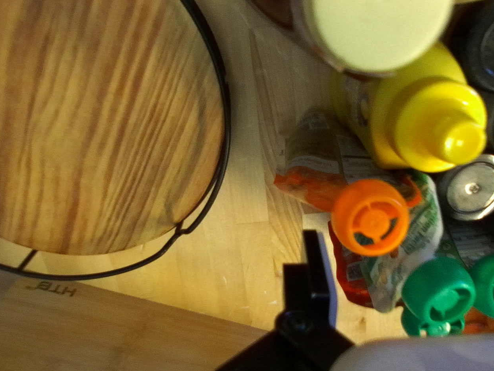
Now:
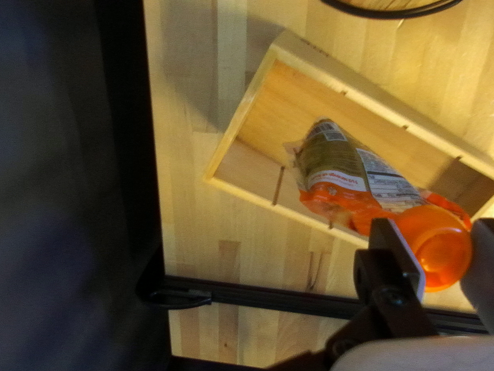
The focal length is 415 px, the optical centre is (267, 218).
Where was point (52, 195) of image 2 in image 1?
out of view
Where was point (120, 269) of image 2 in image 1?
out of view
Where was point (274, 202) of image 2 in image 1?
out of view
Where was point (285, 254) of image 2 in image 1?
out of view
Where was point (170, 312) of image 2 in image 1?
out of view
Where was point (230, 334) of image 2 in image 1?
out of view
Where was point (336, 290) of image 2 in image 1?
out of view
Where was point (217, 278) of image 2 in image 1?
out of view
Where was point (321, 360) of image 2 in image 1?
on the gripper
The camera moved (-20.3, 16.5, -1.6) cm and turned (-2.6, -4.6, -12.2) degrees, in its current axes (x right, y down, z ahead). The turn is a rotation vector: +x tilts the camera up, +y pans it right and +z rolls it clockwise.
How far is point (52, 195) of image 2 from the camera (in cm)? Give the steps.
In image 1: out of view, so can't triangulate
Depth: about 53.6 cm
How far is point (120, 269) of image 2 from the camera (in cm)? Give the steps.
In image 1: out of view, so can't triangulate
Depth: about 73.1 cm
